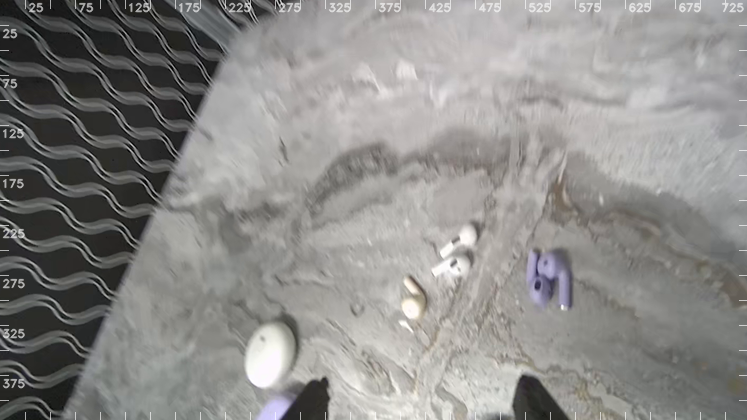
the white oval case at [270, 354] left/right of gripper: Left
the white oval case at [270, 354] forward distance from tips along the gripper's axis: 149 mm
